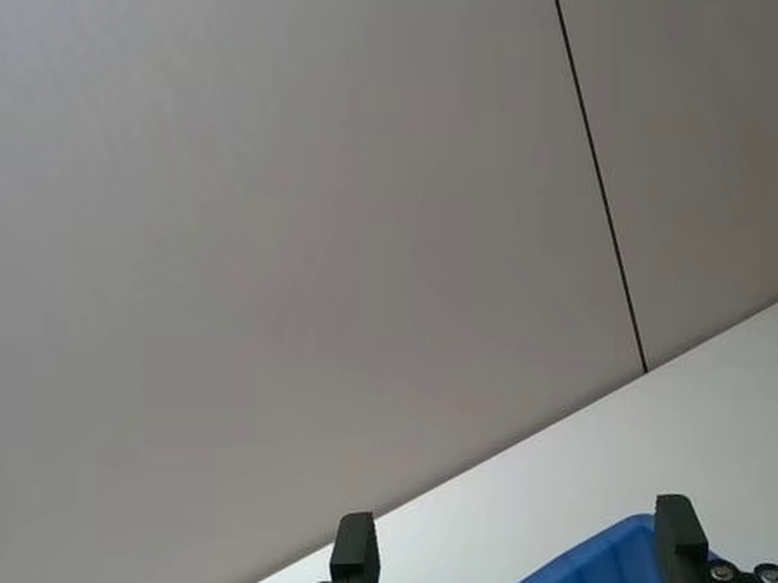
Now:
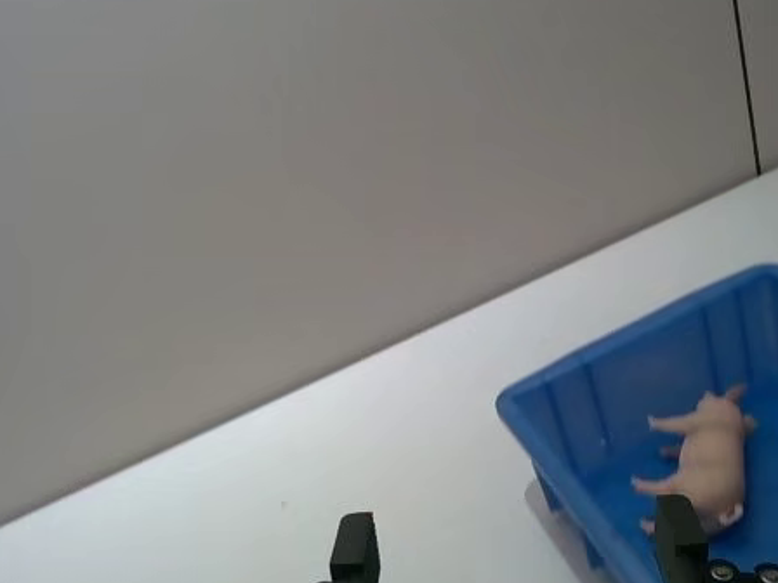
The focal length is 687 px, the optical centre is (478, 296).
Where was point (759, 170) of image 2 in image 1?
[645, 368]
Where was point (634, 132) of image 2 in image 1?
[518, 338]
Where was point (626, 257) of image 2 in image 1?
[514, 470]
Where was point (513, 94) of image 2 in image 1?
[390, 307]
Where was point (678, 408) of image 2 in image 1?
out of view
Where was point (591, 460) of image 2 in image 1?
out of view
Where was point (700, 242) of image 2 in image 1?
[589, 451]
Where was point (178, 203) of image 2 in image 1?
[2, 445]
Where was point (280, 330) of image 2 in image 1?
[124, 578]
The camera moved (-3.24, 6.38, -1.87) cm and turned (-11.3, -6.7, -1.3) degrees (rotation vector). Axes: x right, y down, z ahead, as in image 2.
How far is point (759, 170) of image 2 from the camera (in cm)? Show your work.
In image 1: (645, 368)
Lens distortion: small
Without the rotation = (645, 368) rotated by (11.3, 6.7, 1.3) degrees = (733, 237)
Shift in y = 237 - 170 = 67 px
Pixels from centre = 237 - 296 = -59 px
Depth = (focal length · move down - pixels from centre · move ahead) / shift = (687 · 6.38 - (-59) · (-1.87)) / 67 = (4383.06 - 110.33) / 67 = 4272.73 / 67 = 63.8 cm
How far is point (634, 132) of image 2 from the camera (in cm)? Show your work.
In image 1: (518, 338)
Lens distortion: small
Without the rotation = (518, 338) rotated by (11.3, 6.7, 1.3) degrees = (601, 203)
Shift in y = 203 - 132 = 71 px
Pixels from centre = 203 - 296 = -93 px
Depth = (focal length · move down - pixels from centre · move ahead) / shift = (687 · 6.38 - (-93) · (-1.87)) / 71 = (4383.06 - 173.91) / 71 = 4209.15 / 71 = 59.3 cm
